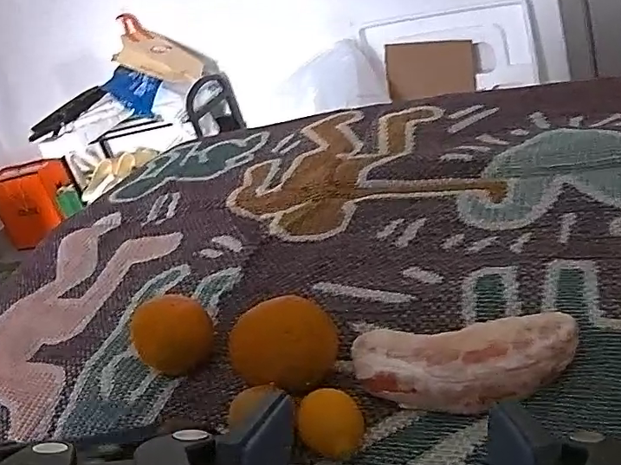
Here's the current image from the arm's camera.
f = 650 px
1. Is more or less of the small orange fruit at column 173, row 331 found on the photo's left half than on its right half?
more
2. If the peeled segment at column 466, row 370 and the small orange fruit at column 173, row 331 swapped places, on which side of the peeled segment at column 466, row 370 would the small orange fruit at column 173, row 331 then be in the image, right or left?
right
3. If an object at the centre and the peeled segment at column 466, row 370 were listed from right to left, would the peeled segment at column 466, row 370 be listed before or after the centre object?
before
